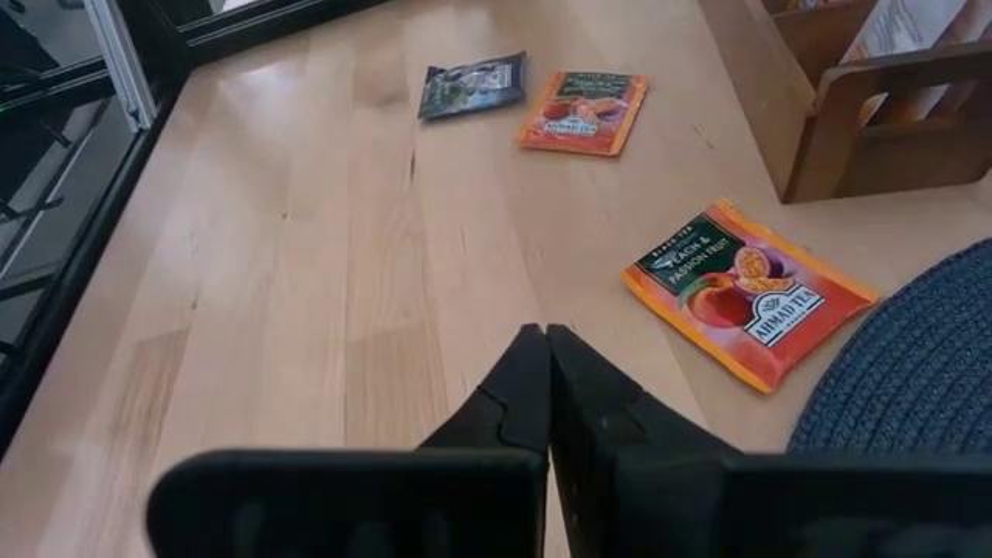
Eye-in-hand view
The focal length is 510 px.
- need width of the orange sachet at [735, 285]
[a] 0.073 meters
[b] 0.117 meters
- [a] 0.073 meters
- Quick one: depth of the orange sachet at [735, 285]?
[a] 0.208 meters
[b] 0.129 meters
[c] 0.333 meters
[d] 0.081 meters
- [a] 0.208 meters
